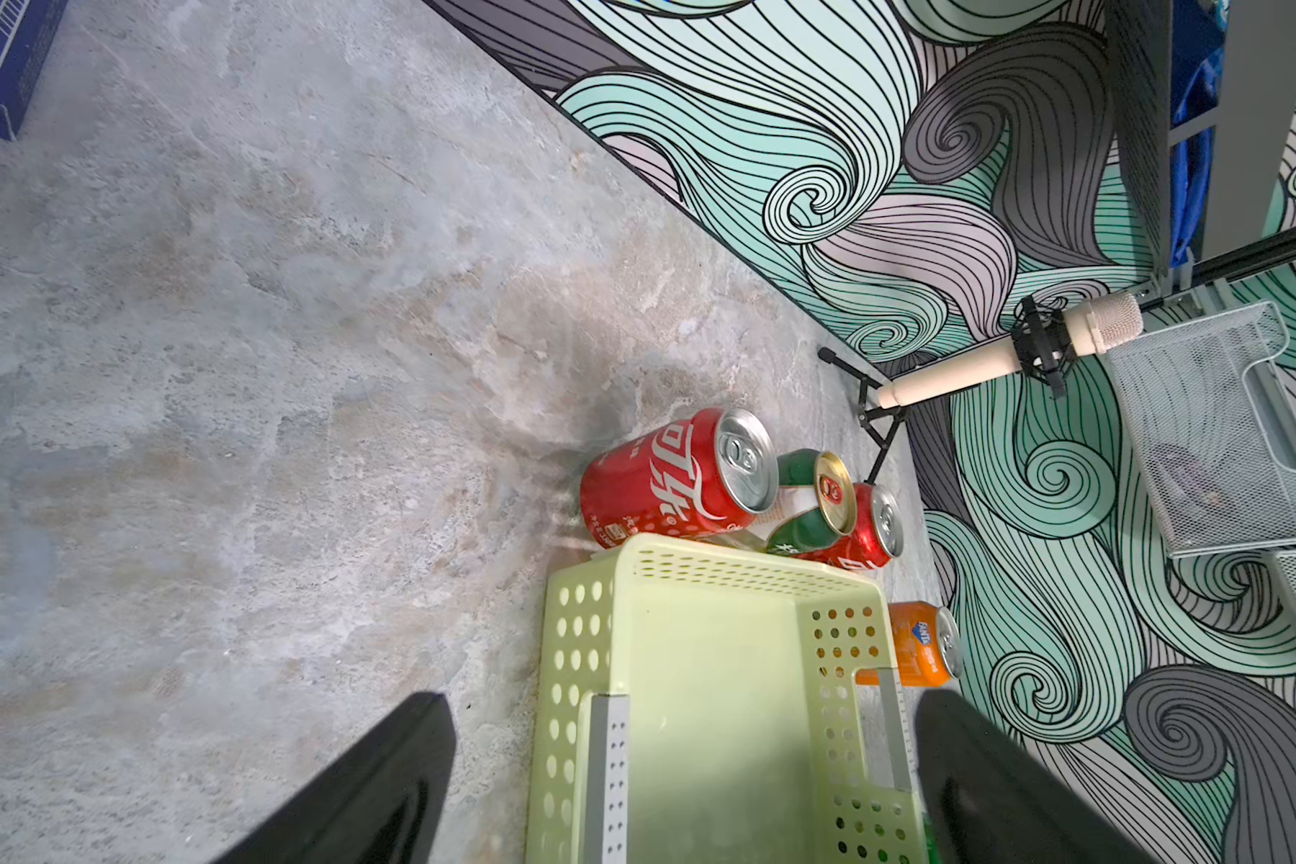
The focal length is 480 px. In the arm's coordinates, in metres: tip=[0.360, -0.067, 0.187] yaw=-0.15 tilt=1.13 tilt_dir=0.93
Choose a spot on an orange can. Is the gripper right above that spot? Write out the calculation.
Orange can: at (924, 625)
Where the gripper would land: (390, 705)
Gap right in the image ≈ 0.364 m
Gap up in the image ≈ 0.051 m
Image right, in the arm's axes = (cos(yaw), sin(yaw)) = (cos(-0.15), sin(-0.15)) = (0.989, -0.149)
Image up, in the arm's axes = (-sin(yaw), cos(yaw)) = (0.149, 0.989)
Move = gap right × image right + gap up × image up = 0.364 × (0.989, -0.149) + 0.051 × (0.149, 0.989) = (0.368, -0.004) m
Goal = tip + move = (0.360, -0.067) + (0.368, -0.004) = (0.728, -0.071) m
Distance to move = √(0.368² + (-0.004)²) = 0.368 m
Lined up (within 0.02 m)? 0.368 ≥ 0.02, so no
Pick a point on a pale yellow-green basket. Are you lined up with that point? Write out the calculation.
Pale yellow-green basket: at (698, 754)
Where the gripper would land: (390, 705)
Gap right in the image ≈ 0.197 m
Gap up in the image ≈ -0.030 m
Image right, in the arm's axes = (cos(yaw), sin(yaw)) = (cos(-0.15), sin(-0.15)) = (0.989, -0.149)
Image up, in the arm's axes = (-sin(yaw), cos(yaw)) = (0.149, 0.989)
Move = gap right × image right + gap up × image up = 0.197 × (0.989, -0.149) + (-0.030) × (0.149, 0.989) = (0.190, -0.059) m
Goal = tip + move = (0.360, -0.067) + (0.190, -0.059) = (0.550, -0.126) m
Distance to move = √(0.190² + (-0.059)²) = 0.199 m
Lined up (within 0.02 m)? 0.199 ≥ 0.02, so no
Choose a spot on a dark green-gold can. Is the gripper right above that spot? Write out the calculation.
Dark green-gold can: at (813, 514)
Where the gripper would land: (390, 705)
Gap right in the image ≈ 0.192 m
Gap up in the image ≈ 0.100 m
Image right, in the arm's axes = (cos(yaw), sin(yaw)) = (cos(-0.15), sin(-0.15)) = (0.989, -0.149)
Image up, in the arm's axes = (-sin(yaw), cos(yaw)) = (0.149, 0.989)
Move = gap right × image right + gap up × image up = 0.192 × (0.989, -0.149) + 0.100 × (0.149, 0.989) = (0.205, 0.070) m
Goal = tip + move = (0.360, -0.067) + (0.205, 0.070) = (0.565, 0.003) m
Distance to move = √(0.205² + 0.070²) = 0.217 m
Lined up (within 0.02 m)? 0.217 ≥ 0.02, so no
